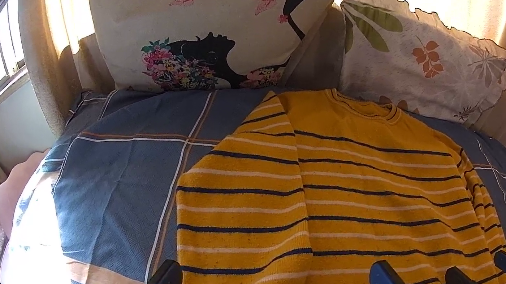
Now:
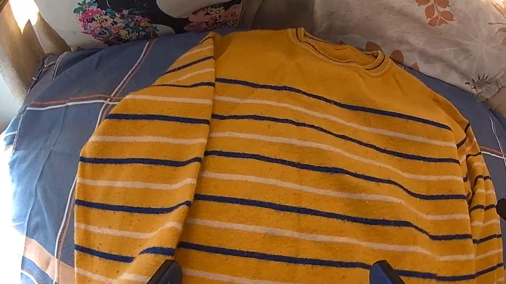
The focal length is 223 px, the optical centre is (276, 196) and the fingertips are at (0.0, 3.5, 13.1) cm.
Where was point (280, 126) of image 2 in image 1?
[346, 166]
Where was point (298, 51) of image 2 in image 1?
[341, 109]
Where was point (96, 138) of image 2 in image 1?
[201, 170]
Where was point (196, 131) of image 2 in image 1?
[292, 169]
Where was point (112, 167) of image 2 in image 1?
[220, 196]
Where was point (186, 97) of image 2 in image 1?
[278, 143]
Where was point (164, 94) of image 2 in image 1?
[260, 140]
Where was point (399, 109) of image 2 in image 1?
[415, 146]
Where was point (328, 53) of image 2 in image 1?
[359, 110]
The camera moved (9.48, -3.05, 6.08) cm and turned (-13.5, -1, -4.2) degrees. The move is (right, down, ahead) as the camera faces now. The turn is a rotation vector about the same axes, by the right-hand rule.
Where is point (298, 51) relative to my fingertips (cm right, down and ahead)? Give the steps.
Same point in image 1: (341, 109)
Lens distortion: too large to triangulate
Depth ≈ 22.6 cm
Right of the camera ≈ 2.6 cm
Down from the camera ≈ -17.5 cm
Offset = (right, down, depth) − fingertips = (2.6, -17.5, 22.6) − (0.0, 3.5, 13.1) = (2.6, -21.0, 9.5) cm
Between the fingers? no
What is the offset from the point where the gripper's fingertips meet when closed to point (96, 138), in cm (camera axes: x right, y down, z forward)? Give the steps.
Same point in image 1: (201, 170)
Lens distortion: too large to triangulate
Depth ≈ 15.0 cm
Right of the camera ≈ -16.6 cm
Down from the camera ≈ -5.4 cm
Offset = (right, down, depth) − fingertips = (-16.6, -5.4, 15.0) − (0.0, 3.5, 13.1) = (-16.6, -8.9, 1.9) cm
Between the fingers? no
